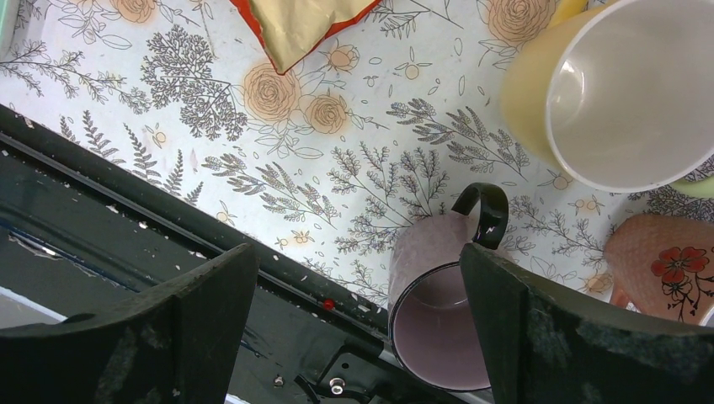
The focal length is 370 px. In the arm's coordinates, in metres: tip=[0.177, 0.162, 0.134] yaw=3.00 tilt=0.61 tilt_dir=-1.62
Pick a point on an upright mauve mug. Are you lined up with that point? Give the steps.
Upright mauve mug: pixel (438, 320)
Where the gripper would land if lowered vertically: (371, 185)
Error right in the picture ~ 0.051 m
Error up in the picture ~ -0.101 m
Picture right, in the arm's axes = (cos(yaw), sin(yaw)) = (cos(3.00), sin(3.00)) = (-0.990, 0.141)
Picture up, in the arm's axes = (-sin(yaw), cos(yaw)) = (-0.141, -0.990)
Move = error right * picture right + error up * picture up = 0.051 * (-0.990, 0.141) + (-0.101) * (-0.141, -0.990) = (-0.036, 0.107) m
Target = tip + move = (0.177, 0.162) + (-0.036, 0.107) = (0.141, 0.269) m
Distance to move = sqrt((-0.036)**2 + 0.107**2) = 0.113 m
Lined up (within 0.02 m)? 0.113 >= 0.02, so no
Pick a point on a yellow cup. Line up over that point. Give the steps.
Yellow cup: pixel (615, 93)
Where the gripper would land if lowered vertically: (371, 185)
Error right in the picture ~ 0.145 m
Error up in the picture ~ 0.064 m
Picture right, in the arm's axes = (cos(yaw), sin(yaw)) = (cos(3.00), sin(3.00)) = (-0.990, 0.141)
Picture up, in the arm's axes = (-sin(yaw), cos(yaw)) = (-0.141, -0.990)
Move = error right * picture right + error up * picture up = 0.145 * (-0.990, 0.141) + 0.064 * (-0.141, -0.990) = (-0.153, -0.043) m
Target = tip + move = (0.177, 0.162) + (-0.153, -0.043) = (0.024, 0.119) m
Distance to move = sqrt((-0.153)**2 + (-0.043)**2) = 0.159 m
Lined up before moving (within 0.02 m)? 0.159 >= 0.02, so no
